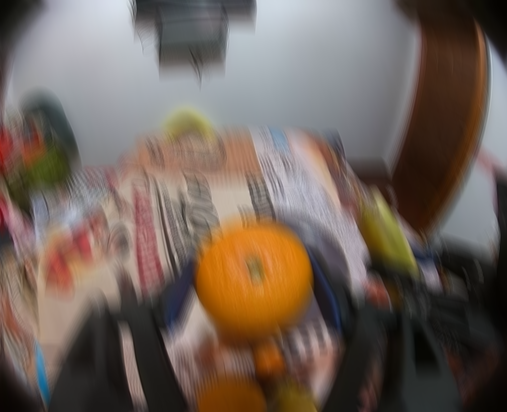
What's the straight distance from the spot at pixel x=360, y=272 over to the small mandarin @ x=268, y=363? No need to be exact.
8 in
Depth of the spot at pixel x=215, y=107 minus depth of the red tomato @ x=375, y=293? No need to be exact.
37 in
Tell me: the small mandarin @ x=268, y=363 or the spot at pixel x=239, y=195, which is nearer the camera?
the small mandarin @ x=268, y=363
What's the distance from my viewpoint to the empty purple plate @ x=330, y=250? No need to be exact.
11 in
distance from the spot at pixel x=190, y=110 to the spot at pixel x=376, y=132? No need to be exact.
67 in
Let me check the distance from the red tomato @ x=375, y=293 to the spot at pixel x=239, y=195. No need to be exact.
13 in
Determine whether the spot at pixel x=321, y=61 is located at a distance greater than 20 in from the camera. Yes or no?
yes
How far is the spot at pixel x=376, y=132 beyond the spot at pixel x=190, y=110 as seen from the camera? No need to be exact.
19 in
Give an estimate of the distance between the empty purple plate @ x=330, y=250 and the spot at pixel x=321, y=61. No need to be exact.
55 in
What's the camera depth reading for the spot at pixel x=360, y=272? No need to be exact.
11 in
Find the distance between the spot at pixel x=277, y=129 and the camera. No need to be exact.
54 in
